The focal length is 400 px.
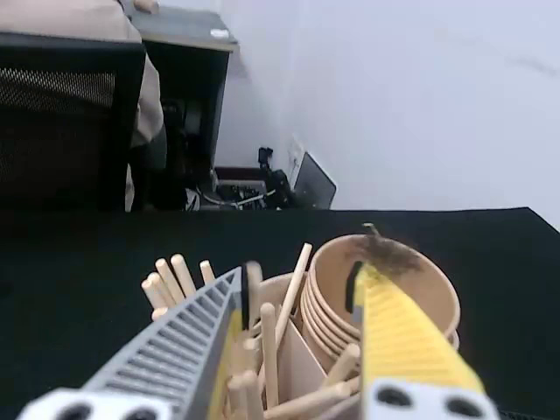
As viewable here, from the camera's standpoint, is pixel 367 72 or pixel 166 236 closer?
pixel 166 236

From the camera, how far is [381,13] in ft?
3.831

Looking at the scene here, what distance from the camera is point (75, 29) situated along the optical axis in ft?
1.603

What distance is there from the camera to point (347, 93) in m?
1.338

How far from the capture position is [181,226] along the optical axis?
48.7 cm

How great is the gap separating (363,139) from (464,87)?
0.390 m

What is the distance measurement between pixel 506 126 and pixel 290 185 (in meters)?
1.042

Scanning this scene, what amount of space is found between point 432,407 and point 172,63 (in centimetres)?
173.0

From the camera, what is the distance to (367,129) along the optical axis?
123.3 cm

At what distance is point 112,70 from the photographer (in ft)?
1.543

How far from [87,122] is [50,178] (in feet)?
0.347

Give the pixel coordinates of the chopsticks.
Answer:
[175,276]

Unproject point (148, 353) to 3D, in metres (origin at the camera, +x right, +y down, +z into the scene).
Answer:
(-0.027, 0.033, 0.088)

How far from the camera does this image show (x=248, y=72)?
70.93 inches

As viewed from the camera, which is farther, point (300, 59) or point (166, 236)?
point (300, 59)

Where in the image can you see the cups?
(325,306)

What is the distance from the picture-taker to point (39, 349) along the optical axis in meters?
0.325

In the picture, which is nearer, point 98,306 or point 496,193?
point 98,306

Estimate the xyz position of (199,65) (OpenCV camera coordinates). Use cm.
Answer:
(-29.7, -58.4, 166.5)
